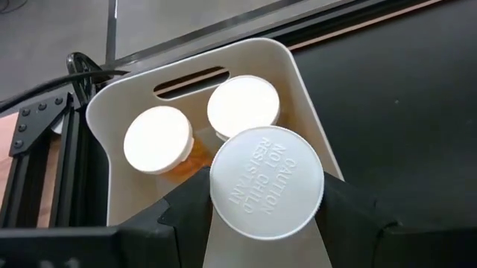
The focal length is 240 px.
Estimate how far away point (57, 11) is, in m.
2.037
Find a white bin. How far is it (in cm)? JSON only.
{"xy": [257, 56], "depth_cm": 16.1}
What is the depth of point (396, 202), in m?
0.172
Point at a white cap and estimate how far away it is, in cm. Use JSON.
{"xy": [267, 177], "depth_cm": 9.6}
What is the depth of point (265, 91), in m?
0.153
